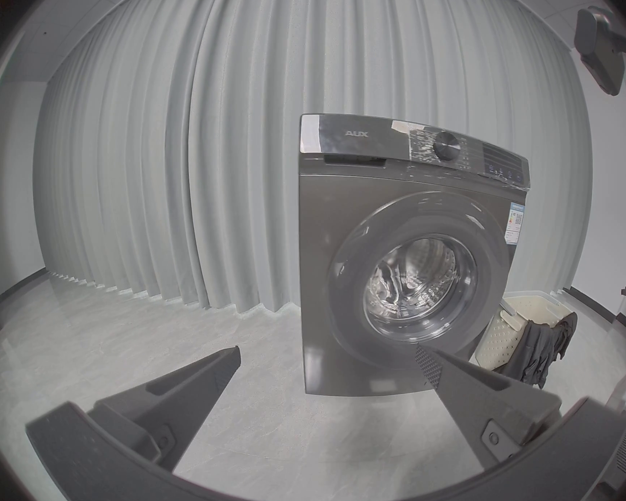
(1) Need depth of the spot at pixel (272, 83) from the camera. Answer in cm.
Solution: ~70.1 centimeters
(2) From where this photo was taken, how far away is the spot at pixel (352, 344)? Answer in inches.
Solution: ~17.1 inches
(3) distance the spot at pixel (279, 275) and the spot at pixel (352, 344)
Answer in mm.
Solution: ~668 millimeters
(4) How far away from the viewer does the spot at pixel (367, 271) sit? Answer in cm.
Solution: ~38.1 centimeters
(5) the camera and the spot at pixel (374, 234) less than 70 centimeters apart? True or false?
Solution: True
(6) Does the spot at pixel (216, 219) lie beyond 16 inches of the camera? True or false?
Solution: True
